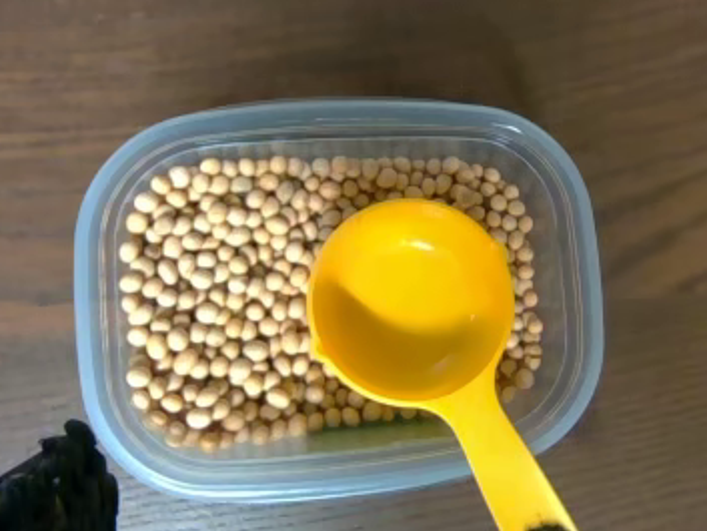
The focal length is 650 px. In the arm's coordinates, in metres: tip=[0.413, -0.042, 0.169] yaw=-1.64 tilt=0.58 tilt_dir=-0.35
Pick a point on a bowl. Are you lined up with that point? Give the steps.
Bowl: at (375, 459)
Spot straight below the gripper: (351, 396)
Error right in the picture ≈ 0.008 m
Error up in the picture ≈ -0.020 m
Picture right, in the arm's axes = (cos(yaw), sin(yaw)) = (cos(-1.64), sin(-1.64)) = (-0.069, -0.998)
Picture up, in the arm's axes = (-sin(yaw), cos(yaw)) = (0.998, -0.069)
Move = error right × picture right + error up × picture up = 0.008 × (-0.069, -0.998) + (-0.020) × (0.998, -0.069) = (-0.021, -0.007) m
Goal = tip + move = (0.413, -0.042) + (-0.021, -0.007) = (0.392, -0.049) m
Distance to move = √((-0.021)² + (-0.007)²) = 0.022 m
Lined up (within 0.02 m)? 0.022 ≥ 0.02, so no
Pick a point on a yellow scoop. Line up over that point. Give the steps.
Yellow scoop: at (411, 311)
Spot straight below the gripper: (351, 396)
Error right in the picture ≈ 0.019 m
Error up in the picture ≈ 0.025 m
Picture right, in the arm's axes = (cos(yaw), sin(yaw)) = (cos(-1.64), sin(-1.64)) = (-0.069, -0.998)
Picture up, in the arm's axes = (-sin(yaw), cos(yaw)) = (0.998, -0.069)
Move = error right × picture right + error up × picture up = 0.019 × (-0.069, -0.998) + 0.025 × (0.998, -0.069) = (0.024, -0.021) m
Goal = tip + move = (0.413, -0.042) + (0.024, -0.021) = (0.437, -0.063) m
Distance to move = √(0.024² + (-0.021)²) = 0.032 m
Lined up before moving (within 0.02 m)? 0.032 ≥ 0.02, so no
